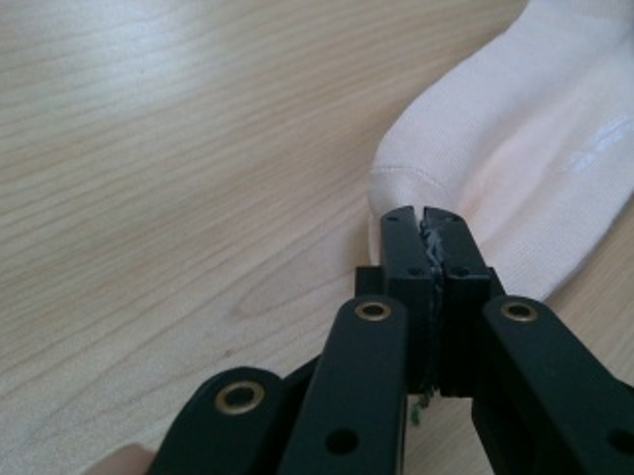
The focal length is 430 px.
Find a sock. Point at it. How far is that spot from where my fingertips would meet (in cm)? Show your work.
Where the fingertips would meet: at (413, 266), depth ≈ 11.4 cm
Sock: at (526, 145), depth ≈ 15.7 cm
Ahead = object depth − fingertip depth = 15.7 − 11.4 = 4.3 cm
Right of the fingertips ≈ 4.5 cm
Down from the fingertips ≈ -4.1 cm
Total distance = √(ahead² + right² + down²) = √(4.3² + 4.5² + (-4.1)²) = 7.5 cm
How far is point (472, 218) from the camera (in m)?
0.13
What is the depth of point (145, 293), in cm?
11.7
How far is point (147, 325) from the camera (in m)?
0.11
